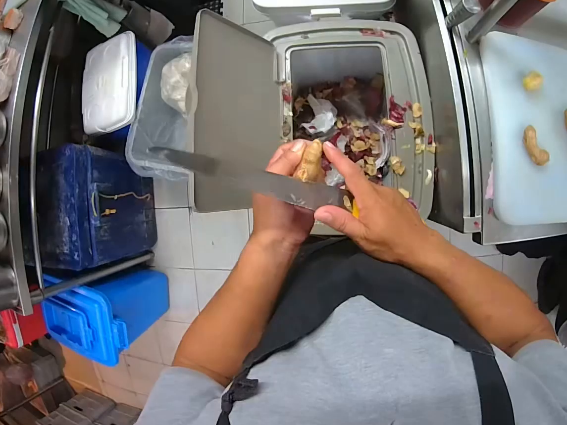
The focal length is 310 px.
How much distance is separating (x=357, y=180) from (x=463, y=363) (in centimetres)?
21.1

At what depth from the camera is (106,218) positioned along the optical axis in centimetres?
107.4

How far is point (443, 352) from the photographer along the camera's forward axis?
0.209 meters

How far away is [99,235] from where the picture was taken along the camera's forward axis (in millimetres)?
1034

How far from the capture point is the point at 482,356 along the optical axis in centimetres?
20.1

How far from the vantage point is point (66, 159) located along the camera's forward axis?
0.928 meters

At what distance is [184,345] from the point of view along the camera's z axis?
1.172 ft

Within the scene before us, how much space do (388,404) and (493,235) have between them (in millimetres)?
402

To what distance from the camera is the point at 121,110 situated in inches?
42.95

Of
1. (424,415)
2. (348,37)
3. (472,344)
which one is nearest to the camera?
(424,415)

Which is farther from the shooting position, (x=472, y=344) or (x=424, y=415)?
(x=472, y=344)

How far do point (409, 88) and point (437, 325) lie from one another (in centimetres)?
52.8

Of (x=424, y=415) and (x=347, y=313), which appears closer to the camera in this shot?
(x=424, y=415)

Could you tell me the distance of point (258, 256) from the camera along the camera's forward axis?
355mm

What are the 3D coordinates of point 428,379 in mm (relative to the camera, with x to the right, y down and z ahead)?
(107, 128, 186)

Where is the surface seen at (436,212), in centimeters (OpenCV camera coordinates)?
(32.6, 0.3, 59.4)

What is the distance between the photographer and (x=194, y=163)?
269 mm

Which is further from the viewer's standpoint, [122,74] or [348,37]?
[122,74]

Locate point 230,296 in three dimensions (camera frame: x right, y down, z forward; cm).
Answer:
(-6.5, 10.2, 36.0)

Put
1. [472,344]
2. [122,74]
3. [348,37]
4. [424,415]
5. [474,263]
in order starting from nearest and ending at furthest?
[424,415], [472,344], [474,263], [348,37], [122,74]

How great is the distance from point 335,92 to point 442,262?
745mm

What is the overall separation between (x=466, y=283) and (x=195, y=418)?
12.40 inches

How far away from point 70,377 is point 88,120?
1.987 meters
